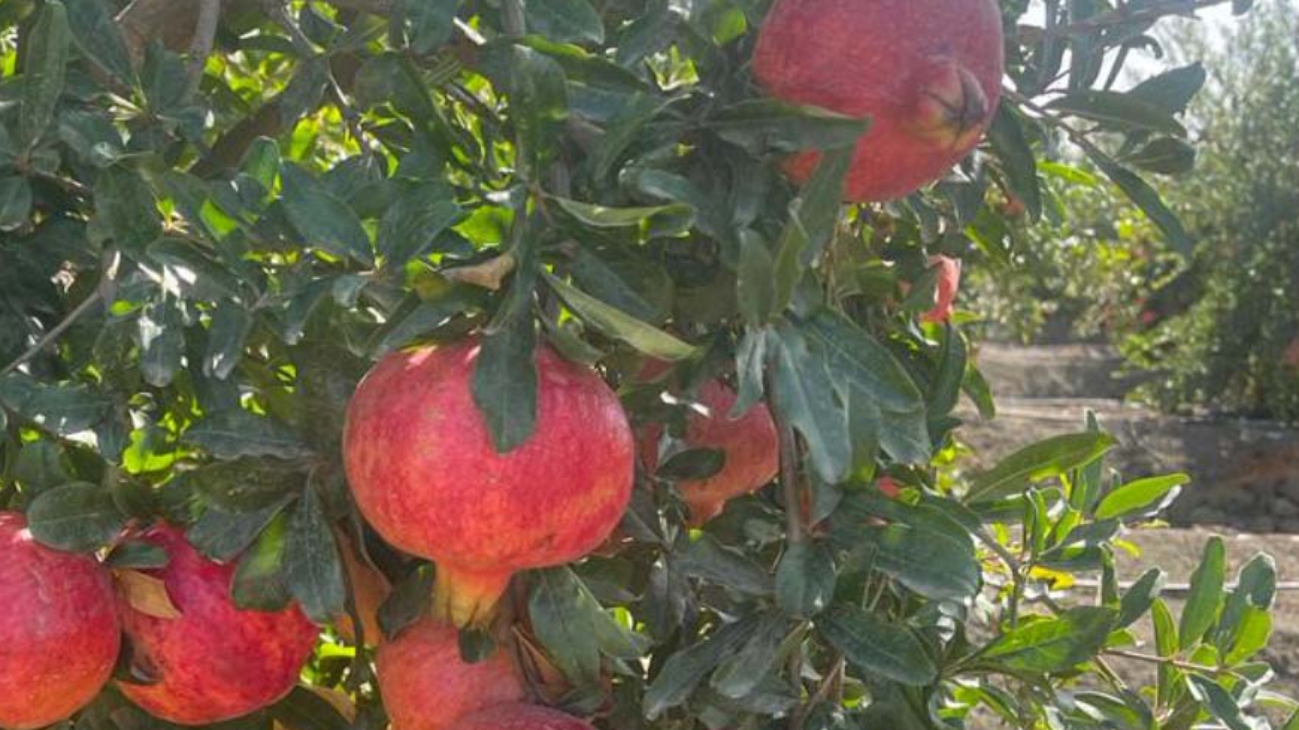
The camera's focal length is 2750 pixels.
1. Is the green leaf located at (784, 126) less than 61 in out from the lens? (Y/N)
Y
2. Give the 3D distance separating the green leaf located at (784, 126) and the dark green leaf located at (1038, 465).
8.7 in
3. At what distance from the camera does the red pomegranate located at (480, 482) appear?
33.2 in
4. Camera distance of the dark green leaf located at (1038, 465)?
41.6 in
